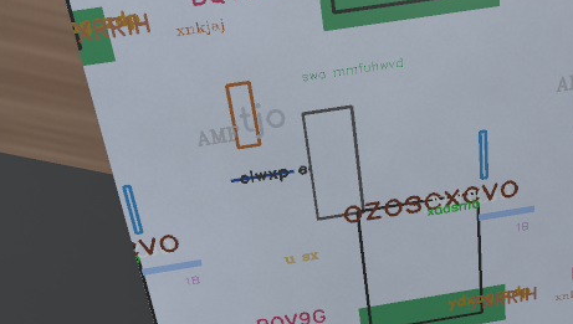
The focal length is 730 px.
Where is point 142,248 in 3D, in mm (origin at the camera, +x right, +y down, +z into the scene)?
(-41, 25, 210)

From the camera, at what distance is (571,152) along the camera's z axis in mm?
206

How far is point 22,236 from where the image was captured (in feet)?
0.679

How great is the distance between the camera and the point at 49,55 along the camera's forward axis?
0.189 m

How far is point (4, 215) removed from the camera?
0.671 ft

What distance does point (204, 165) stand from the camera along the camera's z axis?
0.202 meters

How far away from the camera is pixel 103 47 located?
0.618 feet

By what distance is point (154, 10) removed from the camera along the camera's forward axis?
186mm

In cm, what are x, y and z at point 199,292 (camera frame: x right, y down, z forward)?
(-2.5, 3.8, 21.6)

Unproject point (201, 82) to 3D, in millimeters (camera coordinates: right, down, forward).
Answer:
(-22, -20, 193)

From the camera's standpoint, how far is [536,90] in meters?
0.199

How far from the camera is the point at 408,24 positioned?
0.190 metres
